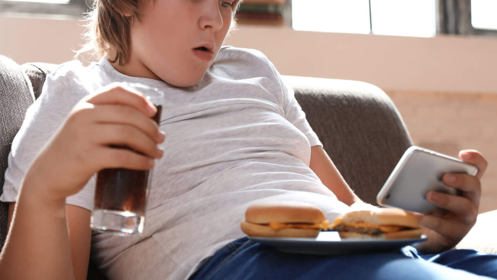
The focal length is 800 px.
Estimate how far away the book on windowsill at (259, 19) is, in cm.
337.1
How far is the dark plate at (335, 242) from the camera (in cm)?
104.3
